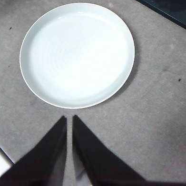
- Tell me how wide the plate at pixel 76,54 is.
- about 18.7 cm
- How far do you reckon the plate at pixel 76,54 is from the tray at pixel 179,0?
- about 19.1 cm
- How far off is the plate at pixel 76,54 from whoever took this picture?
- about 35.8 cm
